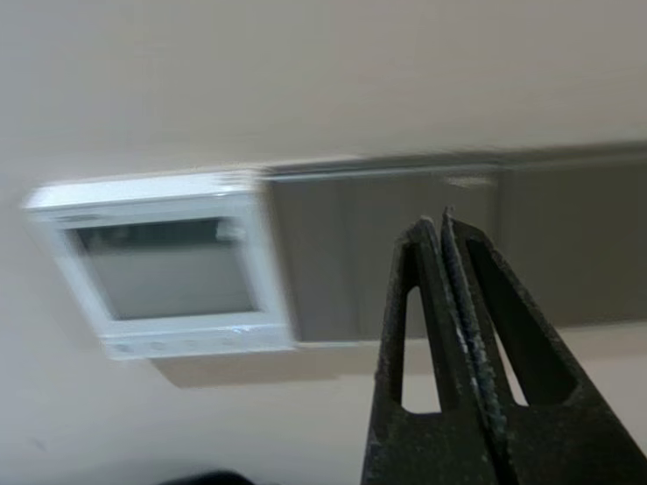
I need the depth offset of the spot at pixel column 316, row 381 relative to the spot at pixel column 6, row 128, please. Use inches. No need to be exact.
3in
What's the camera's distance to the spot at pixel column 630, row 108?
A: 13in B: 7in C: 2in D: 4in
B
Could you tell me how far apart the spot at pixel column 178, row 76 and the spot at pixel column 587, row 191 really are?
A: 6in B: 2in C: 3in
A
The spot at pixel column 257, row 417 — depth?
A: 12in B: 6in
A
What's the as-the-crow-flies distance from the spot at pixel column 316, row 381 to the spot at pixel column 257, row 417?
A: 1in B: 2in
B
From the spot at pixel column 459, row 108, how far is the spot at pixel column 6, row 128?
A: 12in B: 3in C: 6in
C
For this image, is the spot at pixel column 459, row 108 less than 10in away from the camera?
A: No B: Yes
B
